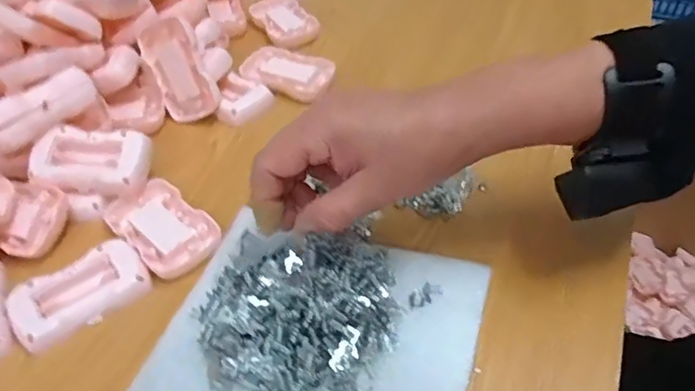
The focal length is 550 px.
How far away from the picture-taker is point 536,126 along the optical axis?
0.30 m

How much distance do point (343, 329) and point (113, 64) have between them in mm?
337

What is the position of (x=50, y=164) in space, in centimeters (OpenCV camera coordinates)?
(-22.6, -2.3, 41.5)

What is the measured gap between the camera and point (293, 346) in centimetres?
31.5

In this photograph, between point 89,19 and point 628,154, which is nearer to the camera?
point 628,154

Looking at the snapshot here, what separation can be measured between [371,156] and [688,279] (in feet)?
3.75

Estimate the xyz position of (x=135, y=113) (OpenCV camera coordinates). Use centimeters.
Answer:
(-19.4, -7.6, 50.0)

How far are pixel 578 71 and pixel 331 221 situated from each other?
15.9 centimetres

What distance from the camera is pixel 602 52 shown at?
29.8cm

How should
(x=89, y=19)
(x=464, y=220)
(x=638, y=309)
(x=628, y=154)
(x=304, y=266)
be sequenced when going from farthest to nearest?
(x=638, y=309) > (x=89, y=19) > (x=464, y=220) > (x=304, y=266) > (x=628, y=154)

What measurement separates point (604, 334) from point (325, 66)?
0.35 meters

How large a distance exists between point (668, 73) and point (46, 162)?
41.9cm

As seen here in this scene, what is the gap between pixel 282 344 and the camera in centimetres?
31.5

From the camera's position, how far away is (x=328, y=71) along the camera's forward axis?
21.53 inches

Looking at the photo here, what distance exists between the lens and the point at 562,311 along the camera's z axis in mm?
363

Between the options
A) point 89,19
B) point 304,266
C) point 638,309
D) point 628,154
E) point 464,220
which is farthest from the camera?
point 638,309

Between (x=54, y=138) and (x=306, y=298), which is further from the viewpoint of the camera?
(x=54, y=138)

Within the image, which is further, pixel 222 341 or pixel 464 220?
pixel 464 220

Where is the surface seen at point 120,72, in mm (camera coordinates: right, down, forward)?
(-206, -112, 495)

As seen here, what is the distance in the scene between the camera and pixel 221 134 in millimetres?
498

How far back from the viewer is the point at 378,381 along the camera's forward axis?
1.031 feet

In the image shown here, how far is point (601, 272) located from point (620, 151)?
104mm

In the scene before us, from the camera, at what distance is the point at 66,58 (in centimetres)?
45.3
